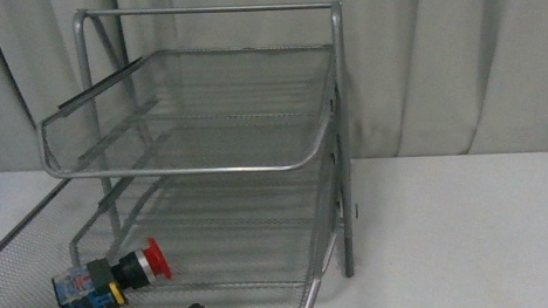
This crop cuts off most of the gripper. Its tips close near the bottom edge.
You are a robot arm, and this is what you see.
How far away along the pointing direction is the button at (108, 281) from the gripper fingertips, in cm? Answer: Only counting the approach direction, the button at (108, 281) is forward of the fingertip plane by 19.1 centimeters.
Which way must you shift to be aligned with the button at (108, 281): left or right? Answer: With respect to the fingers, the button at (108, 281) is located on the left.
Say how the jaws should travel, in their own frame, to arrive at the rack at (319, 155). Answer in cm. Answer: The TCP reaches the rack at (319, 155) after a tool-frame translation of 2.8 centimeters left, 9.2 centimeters down and 28.0 centimeters forward.
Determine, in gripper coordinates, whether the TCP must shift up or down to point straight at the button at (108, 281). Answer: For pointing at the button at (108, 281), the required vertical shift in the tool frame is down.
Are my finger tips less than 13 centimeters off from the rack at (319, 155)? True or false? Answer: False
